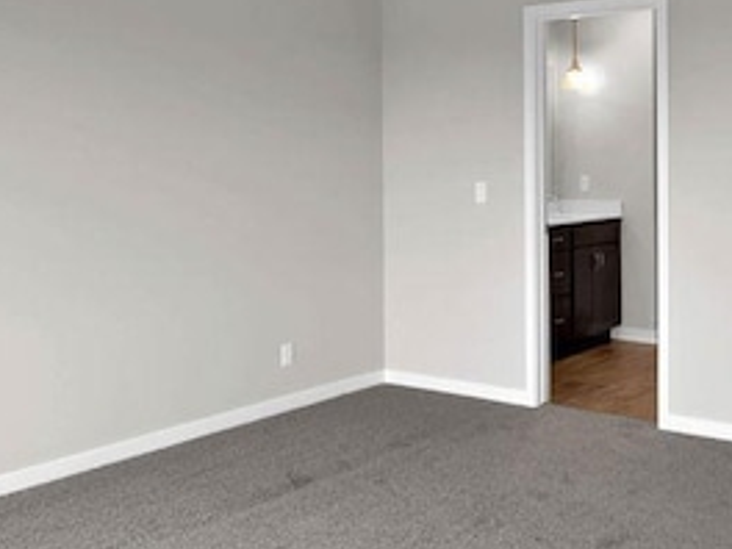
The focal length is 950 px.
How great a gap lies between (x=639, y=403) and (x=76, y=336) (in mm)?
2706

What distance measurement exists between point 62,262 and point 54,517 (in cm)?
100

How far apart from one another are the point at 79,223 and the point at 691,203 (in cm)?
264

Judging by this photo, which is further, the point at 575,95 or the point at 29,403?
the point at 575,95

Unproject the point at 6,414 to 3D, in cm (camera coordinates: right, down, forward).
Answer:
(-135, 51, 409)

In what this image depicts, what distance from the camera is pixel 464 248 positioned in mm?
5127

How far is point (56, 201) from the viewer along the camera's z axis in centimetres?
413

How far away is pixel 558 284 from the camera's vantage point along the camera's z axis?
5.92 metres

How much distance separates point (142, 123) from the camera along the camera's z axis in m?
4.37

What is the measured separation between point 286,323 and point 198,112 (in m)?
1.18

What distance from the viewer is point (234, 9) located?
465cm

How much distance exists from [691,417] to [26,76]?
3.18 m

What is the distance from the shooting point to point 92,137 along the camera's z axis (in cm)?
421

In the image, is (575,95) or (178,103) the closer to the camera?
(178,103)

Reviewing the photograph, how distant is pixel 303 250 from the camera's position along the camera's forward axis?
509 cm

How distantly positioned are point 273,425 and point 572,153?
327 centimetres

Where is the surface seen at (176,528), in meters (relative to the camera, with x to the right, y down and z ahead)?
(-0.63, 0.87, 3.63)

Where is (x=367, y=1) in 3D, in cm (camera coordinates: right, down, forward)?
(1, -154, 527)

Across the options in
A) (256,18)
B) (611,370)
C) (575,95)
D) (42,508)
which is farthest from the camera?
(575,95)

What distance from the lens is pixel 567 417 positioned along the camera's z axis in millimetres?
4705

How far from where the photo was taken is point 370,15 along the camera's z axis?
5.30 meters

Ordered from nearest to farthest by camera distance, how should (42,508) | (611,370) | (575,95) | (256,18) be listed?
(42,508) → (256,18) → (611,370) → (575,95)
